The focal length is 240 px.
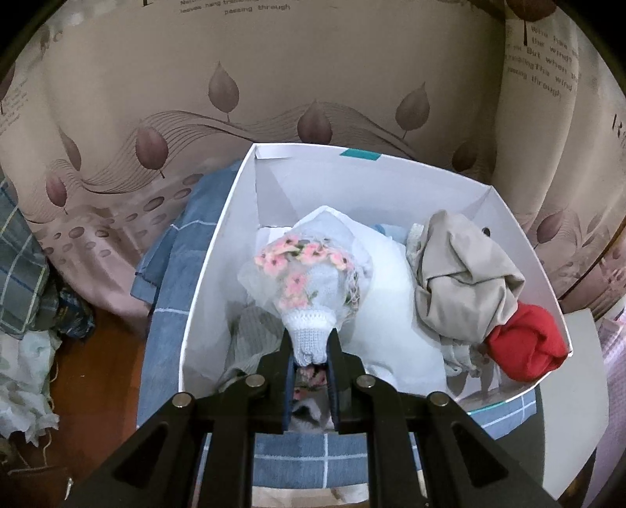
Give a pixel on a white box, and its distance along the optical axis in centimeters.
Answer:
[204, 289], 11.9 centimeters

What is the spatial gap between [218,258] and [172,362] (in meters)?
0.126

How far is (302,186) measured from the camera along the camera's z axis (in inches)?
9.76

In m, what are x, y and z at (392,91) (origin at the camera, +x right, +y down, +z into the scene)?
(0.119, -0.255, 0.260)

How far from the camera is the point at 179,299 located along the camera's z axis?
8.81 inches

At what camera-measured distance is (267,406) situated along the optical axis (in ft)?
0.218

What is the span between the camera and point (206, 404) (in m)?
0.067

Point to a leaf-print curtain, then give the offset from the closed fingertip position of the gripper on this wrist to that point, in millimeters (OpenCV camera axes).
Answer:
(235,90), offset (-112, -306, 149)

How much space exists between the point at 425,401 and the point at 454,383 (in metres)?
0.182

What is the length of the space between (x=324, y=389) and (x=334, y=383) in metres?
0.029

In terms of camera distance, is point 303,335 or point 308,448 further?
point 308,448

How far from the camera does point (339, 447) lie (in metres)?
0.157

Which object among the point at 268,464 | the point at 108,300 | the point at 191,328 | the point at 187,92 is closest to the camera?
the point at 191,328

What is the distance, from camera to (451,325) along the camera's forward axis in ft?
0.471

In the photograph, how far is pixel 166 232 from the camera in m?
0.401

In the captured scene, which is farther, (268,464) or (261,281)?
(268,464)

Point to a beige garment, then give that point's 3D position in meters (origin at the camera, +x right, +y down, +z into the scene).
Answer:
(462,285), at (0.105, 0.012, 0.140)

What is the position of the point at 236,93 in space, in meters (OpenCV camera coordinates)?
(-0.111, -0.268, 0.285)

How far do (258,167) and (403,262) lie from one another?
16.8 cm

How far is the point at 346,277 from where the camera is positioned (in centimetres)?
11.9

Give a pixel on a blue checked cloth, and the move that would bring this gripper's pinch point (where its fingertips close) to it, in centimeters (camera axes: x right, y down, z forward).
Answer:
(184,250), offset (-14.9, -5.6, 13.0)
